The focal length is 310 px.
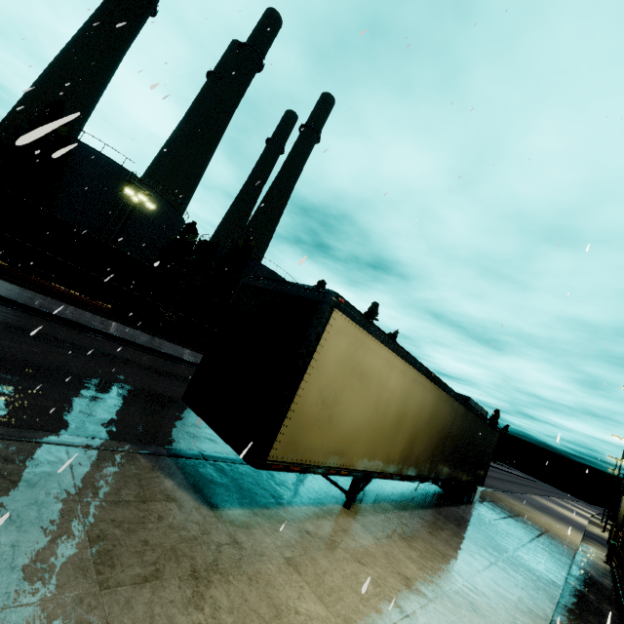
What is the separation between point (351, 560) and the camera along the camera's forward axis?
16.0 ft

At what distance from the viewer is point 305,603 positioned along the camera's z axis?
140 inches

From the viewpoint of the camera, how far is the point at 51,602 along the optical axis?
7.79ft

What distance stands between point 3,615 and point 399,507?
860 cm

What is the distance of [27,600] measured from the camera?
232cm

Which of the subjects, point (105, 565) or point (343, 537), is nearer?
point (105, 565)

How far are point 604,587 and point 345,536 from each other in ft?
42.0

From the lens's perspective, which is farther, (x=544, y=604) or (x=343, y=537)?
(x=544, y=604)

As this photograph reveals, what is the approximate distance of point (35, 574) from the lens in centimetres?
252

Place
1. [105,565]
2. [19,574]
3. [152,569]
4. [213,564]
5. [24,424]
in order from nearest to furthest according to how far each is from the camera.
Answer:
[19,574], [105,565], [152,569], [213,564], [24,424]

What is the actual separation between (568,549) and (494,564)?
1032 cm

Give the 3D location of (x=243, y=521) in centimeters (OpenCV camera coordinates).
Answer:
(-101, 307, 459)

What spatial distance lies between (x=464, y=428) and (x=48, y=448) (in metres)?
11.6

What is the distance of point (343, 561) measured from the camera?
15.6ft

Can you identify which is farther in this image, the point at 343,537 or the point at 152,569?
the point at 343,537

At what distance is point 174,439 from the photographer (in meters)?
7.02

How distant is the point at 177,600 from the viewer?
287 cm

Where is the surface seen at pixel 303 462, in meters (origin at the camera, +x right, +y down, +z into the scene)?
(-0.14, 2.50, 5.17)

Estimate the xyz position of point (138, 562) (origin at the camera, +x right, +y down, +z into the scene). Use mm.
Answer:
(-1708, 2469, 3080)

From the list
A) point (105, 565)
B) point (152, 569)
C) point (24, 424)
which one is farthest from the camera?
point (24, 424)

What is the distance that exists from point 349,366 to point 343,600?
10.2 feet

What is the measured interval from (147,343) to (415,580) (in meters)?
16.2

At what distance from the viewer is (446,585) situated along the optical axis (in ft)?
17.9
